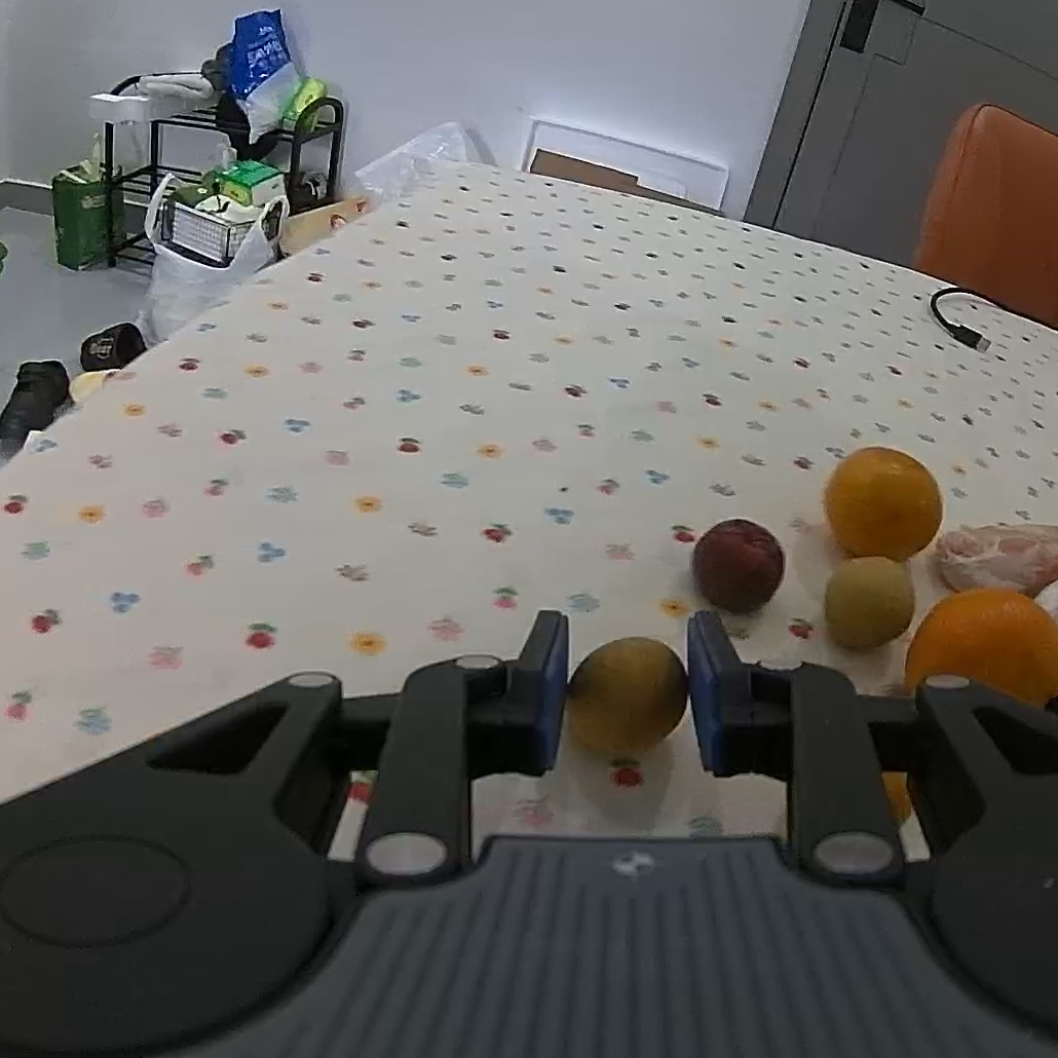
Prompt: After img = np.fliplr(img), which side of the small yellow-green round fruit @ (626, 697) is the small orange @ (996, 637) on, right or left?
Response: left

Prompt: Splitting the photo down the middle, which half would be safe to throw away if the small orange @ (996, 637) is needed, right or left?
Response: left

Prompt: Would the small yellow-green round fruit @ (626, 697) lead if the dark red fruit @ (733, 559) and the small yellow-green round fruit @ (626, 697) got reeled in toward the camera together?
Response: yes

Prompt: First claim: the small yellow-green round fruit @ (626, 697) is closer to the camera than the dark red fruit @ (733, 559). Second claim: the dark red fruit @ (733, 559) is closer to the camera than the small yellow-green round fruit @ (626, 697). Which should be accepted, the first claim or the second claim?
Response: the first claim

